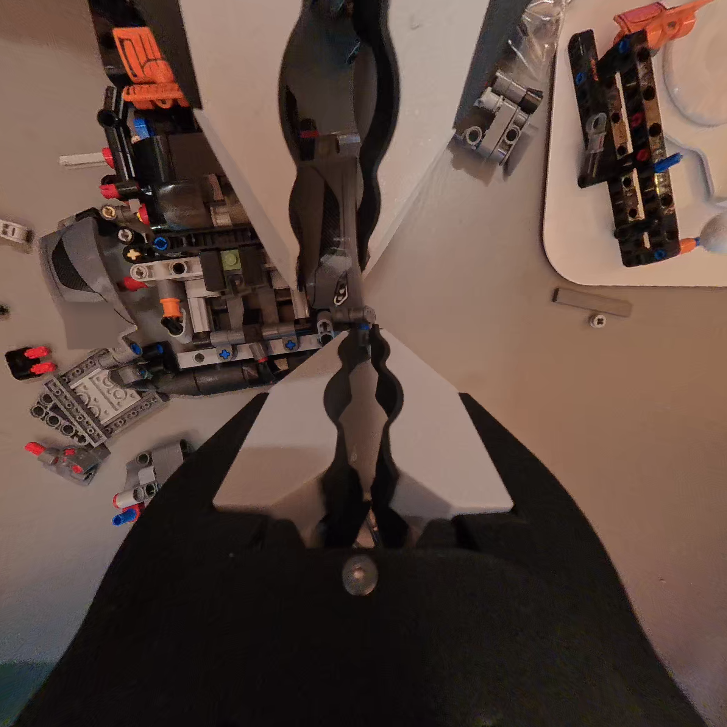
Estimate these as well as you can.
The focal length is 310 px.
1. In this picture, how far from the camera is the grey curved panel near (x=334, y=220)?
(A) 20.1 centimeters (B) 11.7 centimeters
(B)
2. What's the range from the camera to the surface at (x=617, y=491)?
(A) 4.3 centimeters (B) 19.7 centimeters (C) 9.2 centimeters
(B)
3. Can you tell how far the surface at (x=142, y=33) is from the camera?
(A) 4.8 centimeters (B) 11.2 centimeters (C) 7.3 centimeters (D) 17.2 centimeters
(B)
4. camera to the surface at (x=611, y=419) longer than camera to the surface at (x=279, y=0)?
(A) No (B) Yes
(B)
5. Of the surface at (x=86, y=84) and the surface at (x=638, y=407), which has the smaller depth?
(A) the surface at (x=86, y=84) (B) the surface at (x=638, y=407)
(A)
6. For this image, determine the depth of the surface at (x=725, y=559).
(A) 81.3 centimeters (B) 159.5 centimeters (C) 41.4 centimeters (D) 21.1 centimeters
(D)
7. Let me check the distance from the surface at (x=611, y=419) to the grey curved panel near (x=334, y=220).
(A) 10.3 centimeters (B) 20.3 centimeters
(B)
